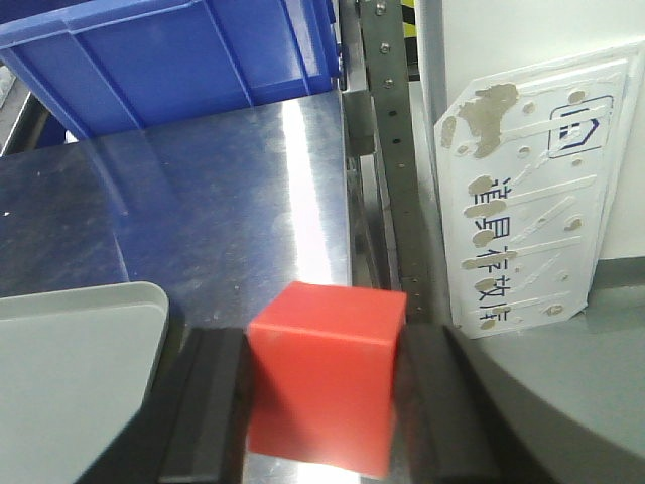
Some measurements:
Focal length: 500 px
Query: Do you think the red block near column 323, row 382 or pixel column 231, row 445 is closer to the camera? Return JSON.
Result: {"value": "pixel column 231, row 445"}
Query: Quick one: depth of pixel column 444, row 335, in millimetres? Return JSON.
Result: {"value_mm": 109}
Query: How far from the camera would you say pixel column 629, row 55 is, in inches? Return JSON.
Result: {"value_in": 28.7}
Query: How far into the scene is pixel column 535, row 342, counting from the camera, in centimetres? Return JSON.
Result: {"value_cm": 114.5}
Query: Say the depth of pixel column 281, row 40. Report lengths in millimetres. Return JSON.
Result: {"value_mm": 503}
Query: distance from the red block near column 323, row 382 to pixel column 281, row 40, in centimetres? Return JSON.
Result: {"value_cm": 45.2}
